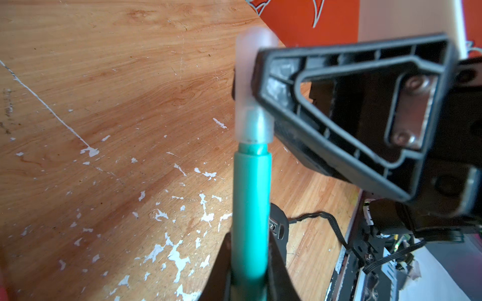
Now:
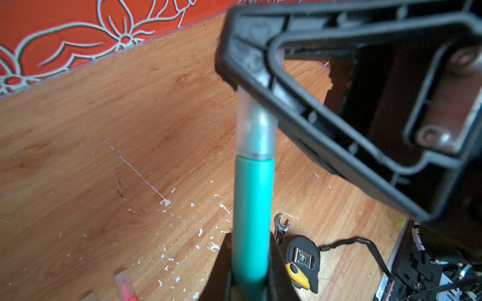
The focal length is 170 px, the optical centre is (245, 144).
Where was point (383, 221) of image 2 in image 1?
[341, 198]
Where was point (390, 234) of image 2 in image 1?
[347, 211]
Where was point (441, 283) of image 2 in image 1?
[384, 254]
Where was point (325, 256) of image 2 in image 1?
[291, 230]
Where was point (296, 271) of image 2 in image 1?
hidden
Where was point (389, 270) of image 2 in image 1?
[347, 243]
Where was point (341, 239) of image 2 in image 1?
[306, 213]
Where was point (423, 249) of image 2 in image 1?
[372, 224]
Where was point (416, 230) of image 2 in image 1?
[367, 207]
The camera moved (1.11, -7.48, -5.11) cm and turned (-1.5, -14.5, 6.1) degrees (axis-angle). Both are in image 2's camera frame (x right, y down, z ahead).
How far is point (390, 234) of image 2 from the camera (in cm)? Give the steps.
In image 1: (347, 211)
Lens distortion: small, but non-square pixels can throw off triangulation
Depth by eye ≈ 32.8 cm
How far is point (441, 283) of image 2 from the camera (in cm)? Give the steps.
In image 1: (384, 254)
Lens distortion: small, but non-square pixels can throw off triangulation
Depth by eye ≈ 30.3 cm
